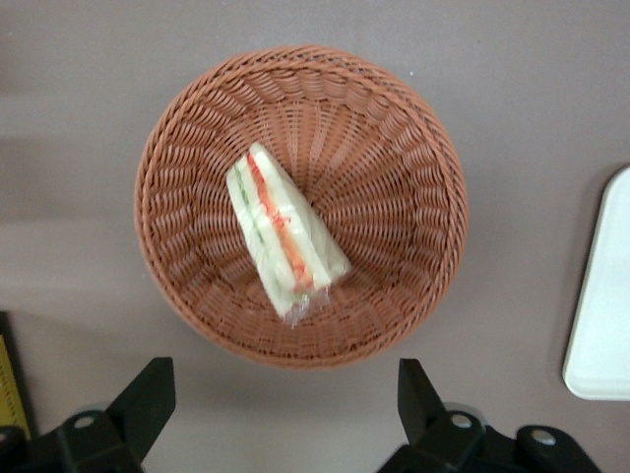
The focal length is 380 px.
If a camera's view just spans the round reddish-brown woven wicker basket at (366, 150), would the triangular white-bread sandwich at that same distance fit inside it too?
=> yes
If a robot planned a grasp for the triangular white-bread sandwich assuming it was the size of the round reddish-brown woven wicker basket at (366, 150), would it underestimate or overestimate the object's width?
=> overestimate
